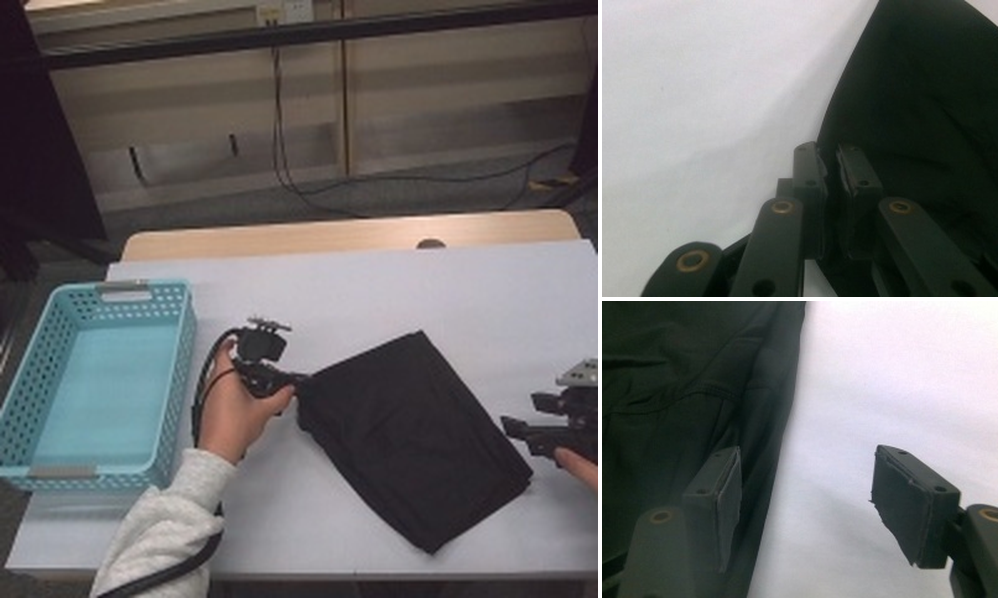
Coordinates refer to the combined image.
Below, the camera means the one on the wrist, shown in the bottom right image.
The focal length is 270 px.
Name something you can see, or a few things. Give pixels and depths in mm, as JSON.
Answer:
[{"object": "cloth", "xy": [633, 394], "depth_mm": 184}]

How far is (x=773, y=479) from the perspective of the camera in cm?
14.1

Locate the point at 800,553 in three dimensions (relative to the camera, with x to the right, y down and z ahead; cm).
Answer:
(0.0, 4.9, 12.7)

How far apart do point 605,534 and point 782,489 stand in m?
0.10

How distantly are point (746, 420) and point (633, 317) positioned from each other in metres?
0.17

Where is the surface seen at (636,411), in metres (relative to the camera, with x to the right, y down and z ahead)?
(-0.111, -0.026, 0.174)

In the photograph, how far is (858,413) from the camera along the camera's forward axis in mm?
165

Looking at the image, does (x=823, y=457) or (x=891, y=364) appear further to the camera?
(x=891, y=364)

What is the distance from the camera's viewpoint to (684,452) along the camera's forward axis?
0.509 ft

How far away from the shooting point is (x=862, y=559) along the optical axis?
0.408ft

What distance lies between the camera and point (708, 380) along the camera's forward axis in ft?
0.58

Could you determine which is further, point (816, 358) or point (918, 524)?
point (816, 358)

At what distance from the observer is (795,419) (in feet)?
0.54

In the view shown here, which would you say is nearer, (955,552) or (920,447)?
(955,552)

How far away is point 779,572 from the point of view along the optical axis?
0.12m

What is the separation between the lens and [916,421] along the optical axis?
0.526 feet

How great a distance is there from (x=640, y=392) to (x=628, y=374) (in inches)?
0.99

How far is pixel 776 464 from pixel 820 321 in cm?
12.9
